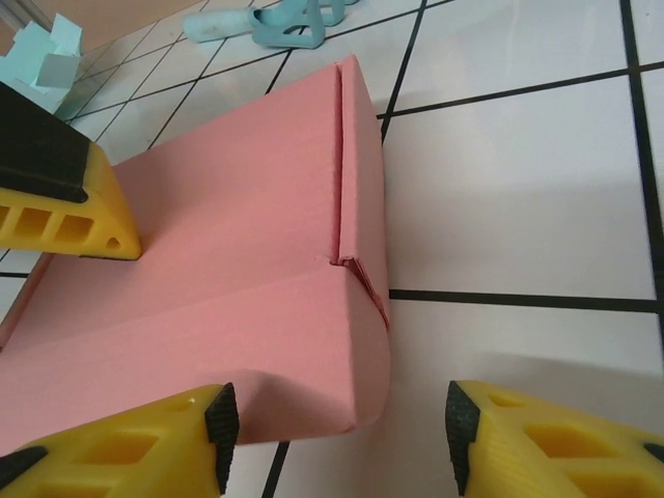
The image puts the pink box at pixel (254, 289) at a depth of 4.5 inches.
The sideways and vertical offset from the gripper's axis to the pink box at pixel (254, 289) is 0.9 inches left and 0.5 inches up.
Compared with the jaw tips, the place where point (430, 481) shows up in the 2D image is lower.
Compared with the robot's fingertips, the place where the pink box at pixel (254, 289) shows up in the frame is higher.
